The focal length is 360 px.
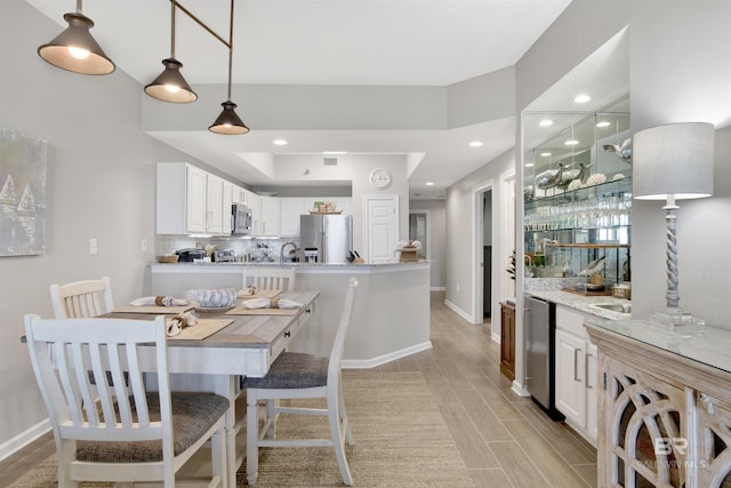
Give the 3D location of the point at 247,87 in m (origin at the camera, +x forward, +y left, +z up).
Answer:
(3.41, 1.13, 1.49)

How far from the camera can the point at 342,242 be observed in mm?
5992

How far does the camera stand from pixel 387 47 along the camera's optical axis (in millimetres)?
2777

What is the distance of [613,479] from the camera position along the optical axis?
1.35 meters

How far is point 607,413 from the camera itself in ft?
4.55

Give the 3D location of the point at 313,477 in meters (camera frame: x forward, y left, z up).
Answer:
(1.94, 0.28, -1.26)

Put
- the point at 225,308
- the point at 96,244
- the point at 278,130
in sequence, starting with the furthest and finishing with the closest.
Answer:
the point at 278,130 > the point at 96,244 > the point at 225,308

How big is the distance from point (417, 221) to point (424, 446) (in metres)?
7.36

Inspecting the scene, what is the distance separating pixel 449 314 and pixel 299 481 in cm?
486

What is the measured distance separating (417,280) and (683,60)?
301 cm

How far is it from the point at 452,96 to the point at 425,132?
0.40m

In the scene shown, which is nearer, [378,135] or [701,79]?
[701,79]

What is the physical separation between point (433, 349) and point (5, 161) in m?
4.01

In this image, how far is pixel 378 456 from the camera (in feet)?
6.95

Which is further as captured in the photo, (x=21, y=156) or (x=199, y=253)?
(x=199, y=253)

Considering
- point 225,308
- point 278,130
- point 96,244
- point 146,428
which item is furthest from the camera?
point 278,130

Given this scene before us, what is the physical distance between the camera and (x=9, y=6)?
2.16m

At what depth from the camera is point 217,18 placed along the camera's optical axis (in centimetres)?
244

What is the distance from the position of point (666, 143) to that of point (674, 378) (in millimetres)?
848

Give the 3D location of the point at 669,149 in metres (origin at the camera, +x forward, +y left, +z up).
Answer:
(1.33, -1.13, 0.35)

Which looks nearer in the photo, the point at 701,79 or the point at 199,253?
the point at 701,79

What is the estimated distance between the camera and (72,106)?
2.62 m

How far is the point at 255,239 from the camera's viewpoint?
6.64 m
